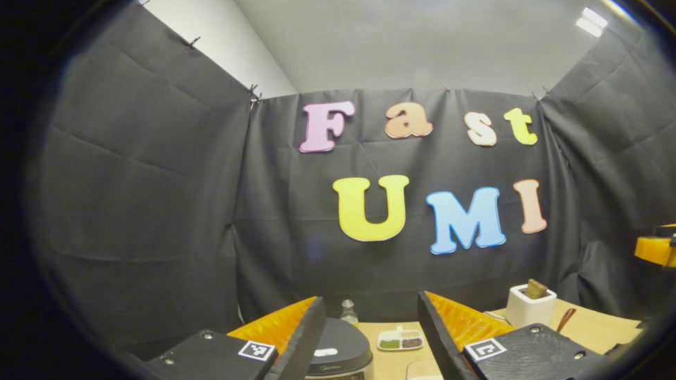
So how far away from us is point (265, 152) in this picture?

Approx. 124.0 cm

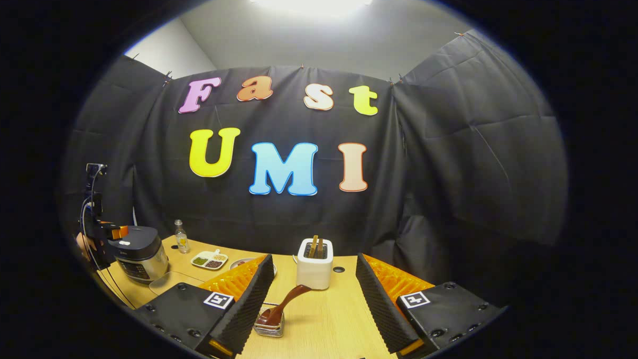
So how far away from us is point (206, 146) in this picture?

Approx. 79.1 cm

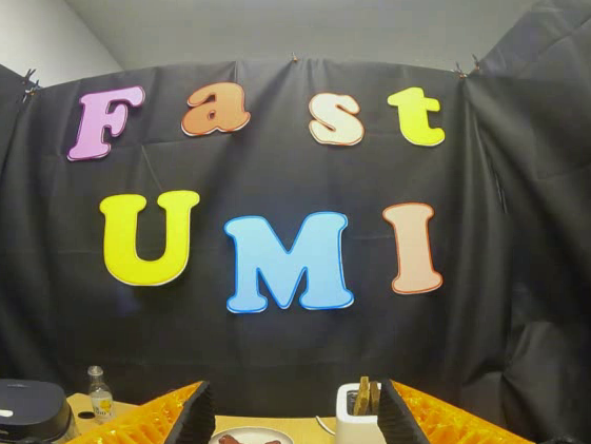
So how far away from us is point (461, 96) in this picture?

Approx. 112.1 cm

